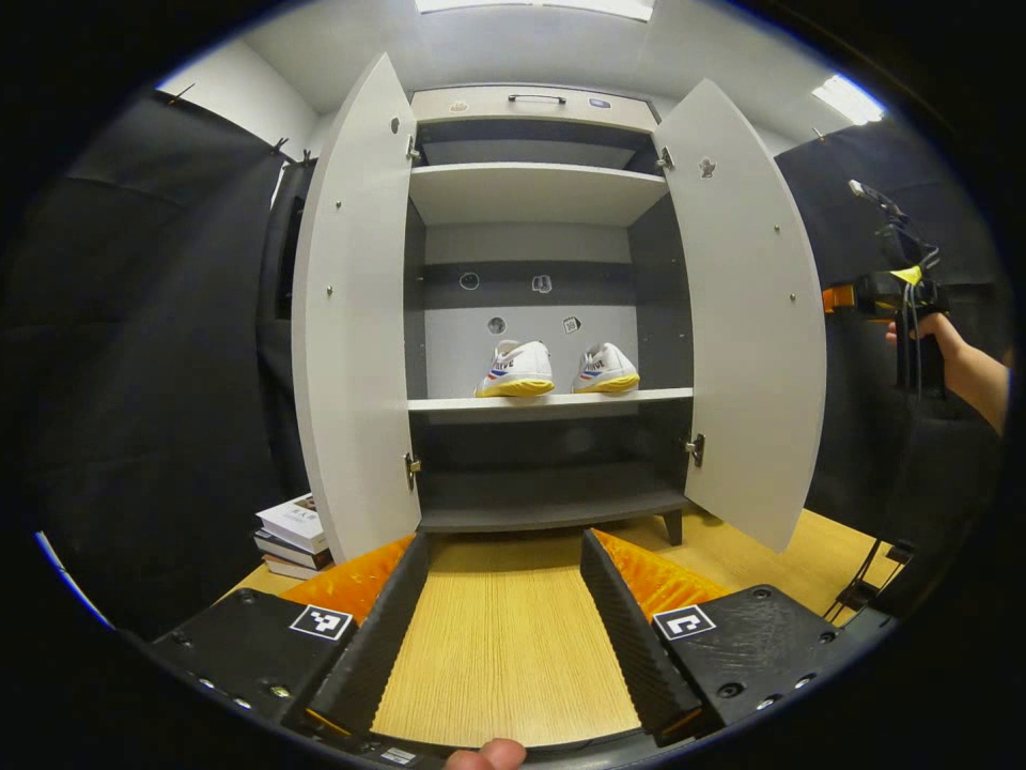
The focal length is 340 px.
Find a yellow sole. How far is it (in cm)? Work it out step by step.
Location: (524, 386)
Endpoints: (487, 388), (552, 387)
Span in pixels = sqrt((552 - 487)^2 + (388 - 387)^2) = 65 px
True span: about 9.9 cm
Depth = focal length * true span / span in pixels = 340 * 9.9 / 65 = 51.8 cm
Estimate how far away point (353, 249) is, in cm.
31.2
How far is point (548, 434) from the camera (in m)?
0.77
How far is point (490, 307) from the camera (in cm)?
76.0
